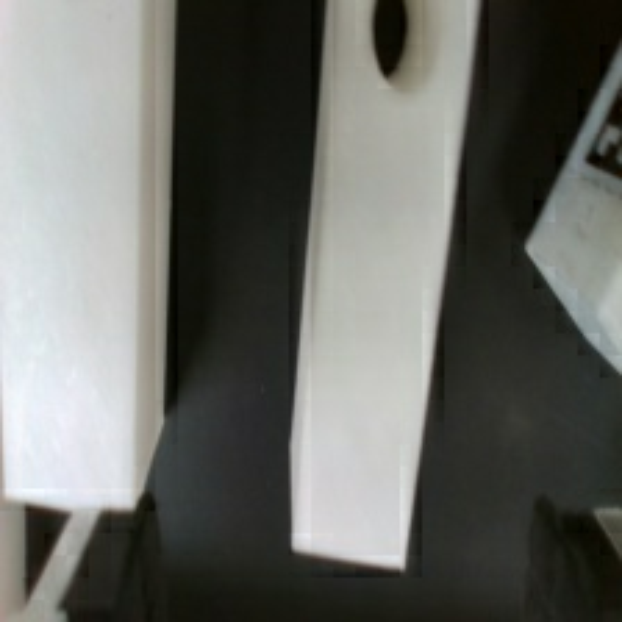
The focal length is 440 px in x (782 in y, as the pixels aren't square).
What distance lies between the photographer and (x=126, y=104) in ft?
0.317

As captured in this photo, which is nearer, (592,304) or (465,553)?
(592,304)

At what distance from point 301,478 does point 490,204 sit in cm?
7.6

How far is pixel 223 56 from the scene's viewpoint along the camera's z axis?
127mm

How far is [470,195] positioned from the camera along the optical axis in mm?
137

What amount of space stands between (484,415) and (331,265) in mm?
74

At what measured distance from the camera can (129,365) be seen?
0.349ft

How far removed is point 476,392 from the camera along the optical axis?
5.81 inches

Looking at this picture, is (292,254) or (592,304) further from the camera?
(292,254)

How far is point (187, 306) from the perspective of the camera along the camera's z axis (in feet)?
0.451

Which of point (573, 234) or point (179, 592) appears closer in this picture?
point (573, 234)

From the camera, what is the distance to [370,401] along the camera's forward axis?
111mm

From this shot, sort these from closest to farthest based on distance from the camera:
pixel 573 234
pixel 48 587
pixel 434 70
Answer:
pixel 48 587 → pixel 434 70 → pixel 573 234

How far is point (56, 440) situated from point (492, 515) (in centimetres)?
13.7

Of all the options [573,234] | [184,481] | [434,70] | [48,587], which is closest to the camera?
[48,587]

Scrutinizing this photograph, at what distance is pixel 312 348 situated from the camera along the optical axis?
4.28 inches

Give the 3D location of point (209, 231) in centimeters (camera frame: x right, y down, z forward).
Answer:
(-3.2, -1.3, 13.4)

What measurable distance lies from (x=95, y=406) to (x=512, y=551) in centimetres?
13.9

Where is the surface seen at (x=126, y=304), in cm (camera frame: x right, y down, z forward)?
(-4.5, 0.0, 10.4)

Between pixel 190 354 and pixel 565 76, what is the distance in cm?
12.5

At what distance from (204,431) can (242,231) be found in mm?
40

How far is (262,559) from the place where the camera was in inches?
6.04

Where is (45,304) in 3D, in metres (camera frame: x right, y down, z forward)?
(-0.063, 0.000, 0.102)
